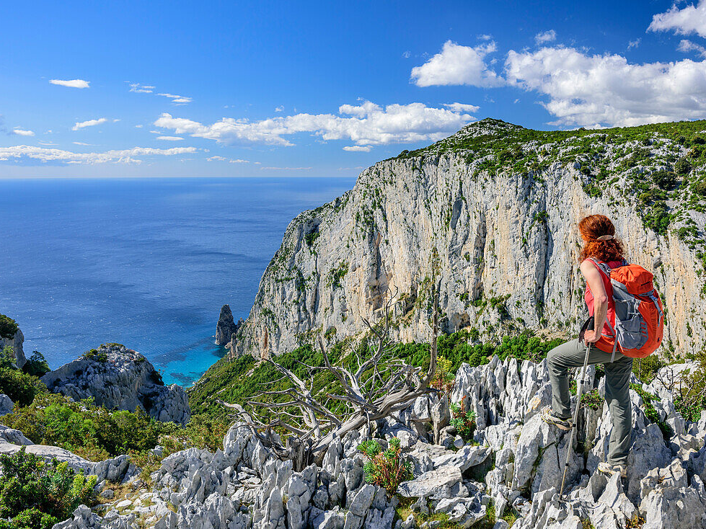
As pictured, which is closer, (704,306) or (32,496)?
(32,496)

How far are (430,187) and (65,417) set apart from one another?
145 ft

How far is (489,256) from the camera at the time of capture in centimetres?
4327

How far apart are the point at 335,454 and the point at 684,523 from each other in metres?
6.01

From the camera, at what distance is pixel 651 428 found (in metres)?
6.67

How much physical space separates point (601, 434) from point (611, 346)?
2313mm

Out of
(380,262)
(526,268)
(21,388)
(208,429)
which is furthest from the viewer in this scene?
(380,262)

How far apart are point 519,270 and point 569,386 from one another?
34490mm

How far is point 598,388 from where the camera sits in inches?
296

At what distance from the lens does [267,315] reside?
77.8 metres

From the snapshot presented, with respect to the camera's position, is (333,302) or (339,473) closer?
(339,473)

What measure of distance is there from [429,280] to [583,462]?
146ft

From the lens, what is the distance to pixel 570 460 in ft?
22.7

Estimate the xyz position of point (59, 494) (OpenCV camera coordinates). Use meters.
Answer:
(-6.45, 5.07, 8.90)

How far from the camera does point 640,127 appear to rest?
130ft

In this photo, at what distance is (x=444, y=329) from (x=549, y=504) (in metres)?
41.9

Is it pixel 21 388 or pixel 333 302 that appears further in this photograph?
pixel 333 302

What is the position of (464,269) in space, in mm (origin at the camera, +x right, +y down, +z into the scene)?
(13330, 654, 46203)

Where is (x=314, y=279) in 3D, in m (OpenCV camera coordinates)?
(-6.83, 2.82, 71.12)

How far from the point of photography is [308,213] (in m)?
76.4

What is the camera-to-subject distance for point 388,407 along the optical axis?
9.31 meters

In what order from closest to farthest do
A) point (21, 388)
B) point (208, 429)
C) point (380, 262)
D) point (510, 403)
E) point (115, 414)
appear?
point (510, 403) → point (208, 429) → point (115, 414) → point (21, 388) → point (380, 262)

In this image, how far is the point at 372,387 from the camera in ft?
32.0
